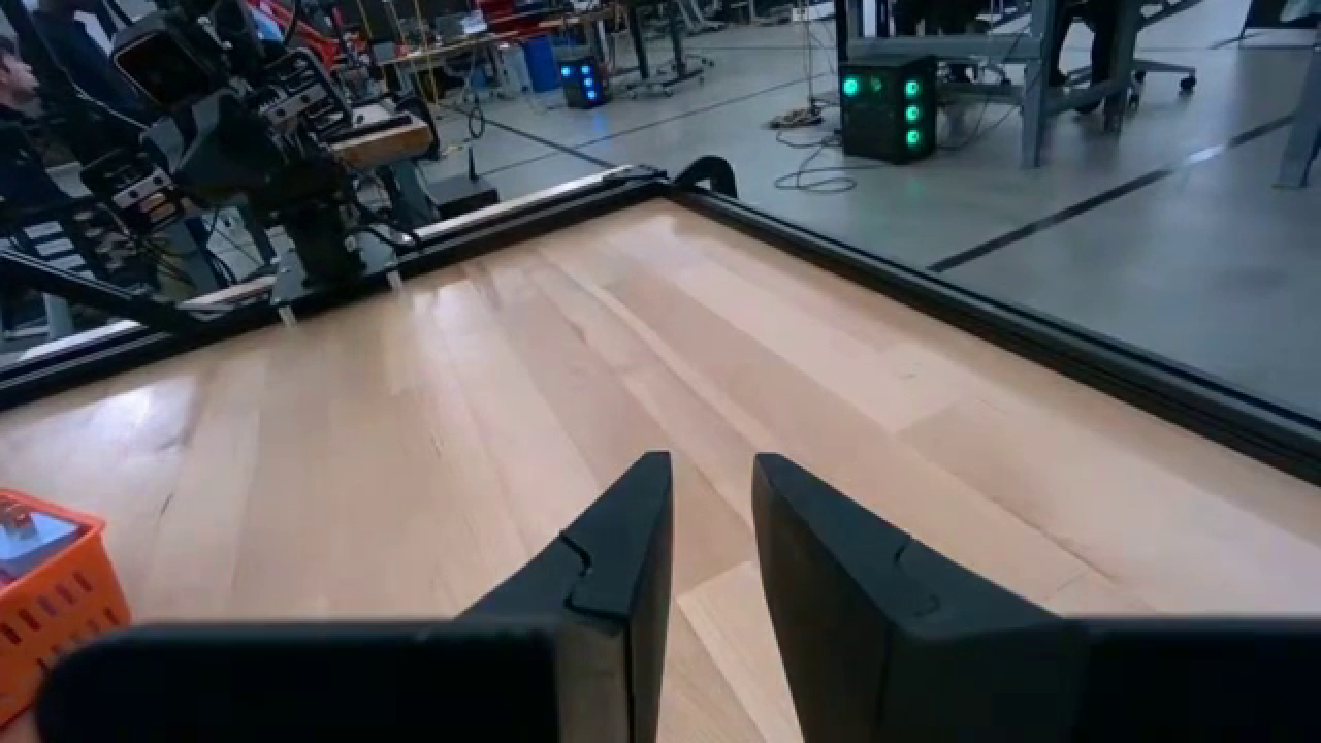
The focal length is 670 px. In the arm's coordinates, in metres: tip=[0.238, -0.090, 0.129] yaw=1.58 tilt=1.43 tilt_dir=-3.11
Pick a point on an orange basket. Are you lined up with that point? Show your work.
Orange basket: pixel (62, 605)
Going straight down, the gripper lands: below the image
Gap right in the image ≈ -0.299 m
Gap up in the image ≈ 0.119 m
Image right, in the arm's axes = (cos(yaw), sin(yaw)) = (cos(1.58), sin(1.58)) = (-0.009, 1.000)
Image up, in the arm's axes = (-sin(yaw), cos(yaw)) = (-1.000, -0.009)
Move = gap right × image right + gap up × image up = -0.299 × (-0.009, 1.000) + 0.119 × (-1.000, -0.009) = (-0.116, -0.300) m
New position = tip + move = (0.238, -0.090) + (-0.116, -0.300) = (0.122, -0.390) m
Length of the move = √((-0.116)² + (-0.300)²) = 0.322 m
Lined up (within 0.02 m)? 0.322 ≥ 0.02, so no
